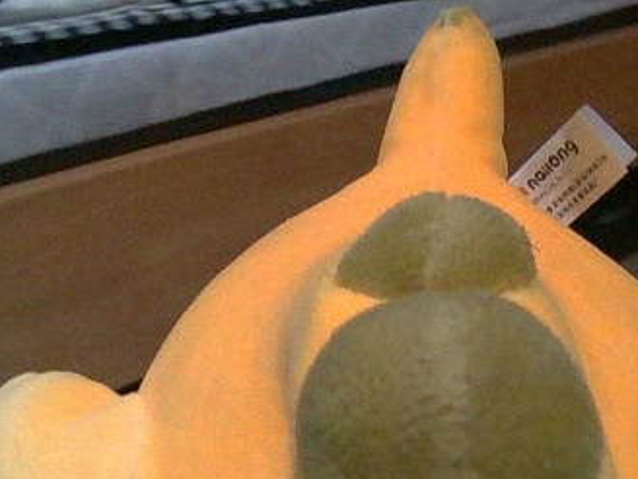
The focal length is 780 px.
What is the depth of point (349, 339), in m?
0.068
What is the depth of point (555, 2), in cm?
82.4
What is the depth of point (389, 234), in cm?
7.4
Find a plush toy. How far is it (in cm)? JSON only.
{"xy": [423, 431], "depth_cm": 6.1}
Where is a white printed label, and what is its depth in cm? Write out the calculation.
Pixel: (578, 180)
Opposite edges: (549, 142), (601, 194)
Apparent size = √((601 − 549)² + (194 − 142)²) = 74 px
Real size ≈ 2.0 cm
Distance = focal length × real size / apparent size = 780 × 2.0 / 74 = 21.1 cm
